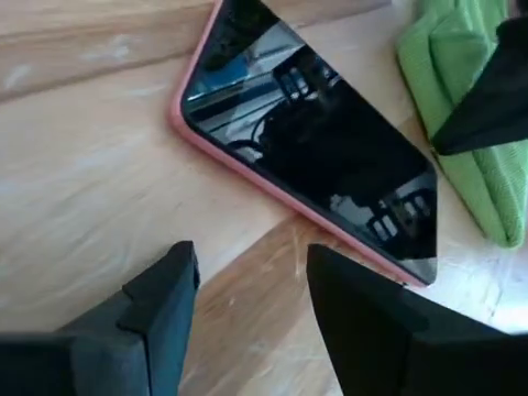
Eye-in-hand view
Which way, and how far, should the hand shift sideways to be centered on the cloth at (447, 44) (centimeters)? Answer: right by 12.6
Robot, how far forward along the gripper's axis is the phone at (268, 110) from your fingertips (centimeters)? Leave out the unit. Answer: 3.9
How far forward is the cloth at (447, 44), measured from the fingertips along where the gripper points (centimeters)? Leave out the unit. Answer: 13.7
